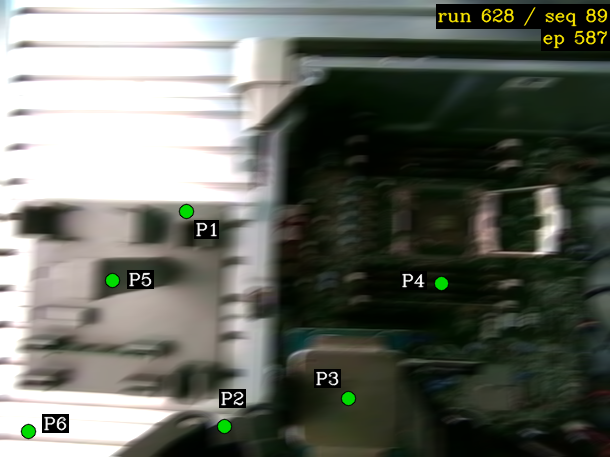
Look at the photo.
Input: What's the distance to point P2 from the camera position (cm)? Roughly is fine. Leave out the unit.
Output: 11
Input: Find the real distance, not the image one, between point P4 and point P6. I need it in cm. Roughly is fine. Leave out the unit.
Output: 47
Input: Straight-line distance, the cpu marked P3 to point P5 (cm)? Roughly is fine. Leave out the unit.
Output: 22
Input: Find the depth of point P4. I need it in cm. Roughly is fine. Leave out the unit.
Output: 37
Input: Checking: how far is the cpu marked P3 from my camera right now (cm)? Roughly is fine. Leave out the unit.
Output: 15
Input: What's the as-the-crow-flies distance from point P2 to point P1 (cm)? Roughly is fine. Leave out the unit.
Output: 32
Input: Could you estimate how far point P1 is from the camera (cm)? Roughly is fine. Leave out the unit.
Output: 41
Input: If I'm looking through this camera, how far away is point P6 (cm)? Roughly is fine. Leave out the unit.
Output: 41
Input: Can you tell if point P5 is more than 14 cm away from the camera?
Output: yes
